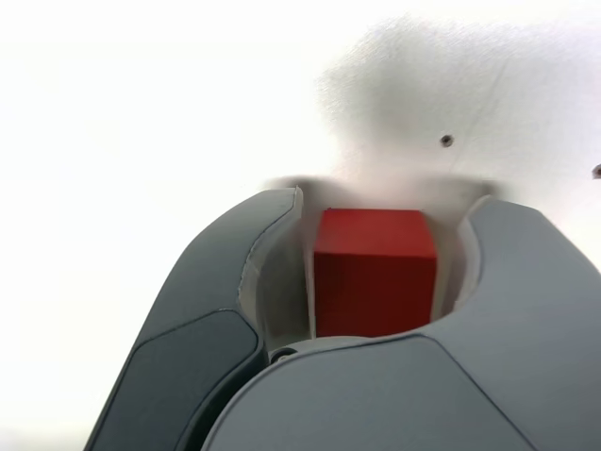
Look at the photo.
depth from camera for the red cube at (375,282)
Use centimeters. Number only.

12

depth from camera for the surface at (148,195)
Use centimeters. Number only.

17

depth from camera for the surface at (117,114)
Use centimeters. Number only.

15

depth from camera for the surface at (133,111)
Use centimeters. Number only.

15

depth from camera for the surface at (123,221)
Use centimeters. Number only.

18

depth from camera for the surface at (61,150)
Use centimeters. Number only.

16

